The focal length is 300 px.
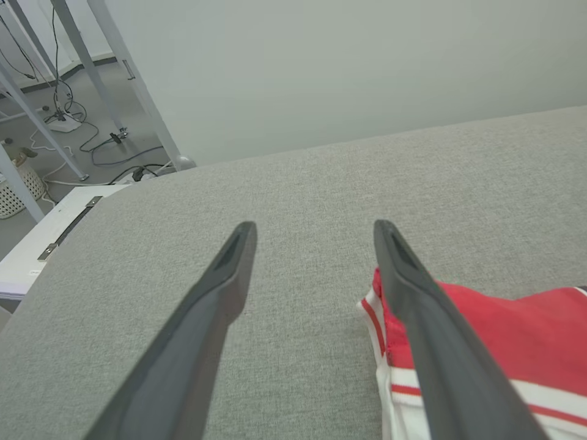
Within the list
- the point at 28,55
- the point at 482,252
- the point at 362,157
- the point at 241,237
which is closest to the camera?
the point at 241,237

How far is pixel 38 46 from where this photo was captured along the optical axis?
180.1cm

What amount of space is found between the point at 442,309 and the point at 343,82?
0.55m

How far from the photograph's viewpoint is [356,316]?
0.21 metres

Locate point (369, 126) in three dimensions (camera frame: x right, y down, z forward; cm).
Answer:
(15.9, -19.6, 60.6)

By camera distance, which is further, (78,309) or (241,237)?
(78,309)

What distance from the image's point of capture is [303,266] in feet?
0.82

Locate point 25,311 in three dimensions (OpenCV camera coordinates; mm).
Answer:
(-265, 91, 296)

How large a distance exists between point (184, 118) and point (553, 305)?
636mm

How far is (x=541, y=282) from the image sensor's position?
200 mm

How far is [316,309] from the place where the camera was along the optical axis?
22.1cm

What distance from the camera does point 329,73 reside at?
533mm

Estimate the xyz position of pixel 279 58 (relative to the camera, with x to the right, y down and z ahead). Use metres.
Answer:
(-0.024, -0.287, 0.517)

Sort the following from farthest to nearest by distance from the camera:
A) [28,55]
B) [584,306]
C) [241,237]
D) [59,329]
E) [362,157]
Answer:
[28,55] > [362,157] > [59,329] > [584,306] > [241,237]

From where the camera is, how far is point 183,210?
0.34 meters

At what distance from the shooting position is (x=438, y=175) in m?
0.30

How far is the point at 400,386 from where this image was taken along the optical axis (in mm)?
157

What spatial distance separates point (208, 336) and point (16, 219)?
1.44 m

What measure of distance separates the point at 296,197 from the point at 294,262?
85 millimetres

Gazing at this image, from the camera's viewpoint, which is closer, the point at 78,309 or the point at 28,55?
the point at 78,309

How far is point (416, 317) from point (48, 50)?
2.96 meters

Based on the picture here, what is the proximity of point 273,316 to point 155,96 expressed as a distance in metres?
0.54

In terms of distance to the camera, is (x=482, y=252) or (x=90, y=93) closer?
(x=482, y=252)
